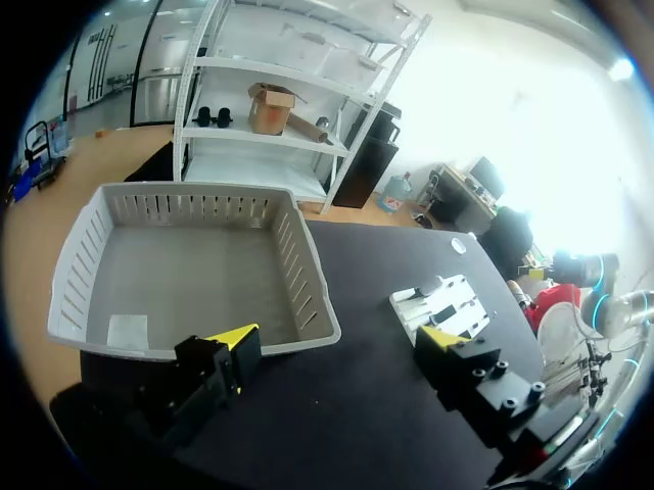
Pixel <284, 371> appears at a camera distance of twenty-two centimetres.
Along the camera's viewing axis, pixel <509, 196> is two hundred fifteen centimetres out.
Looking through the camera, pixel <269, 180> is about one hundred fifty-two centimetres away.
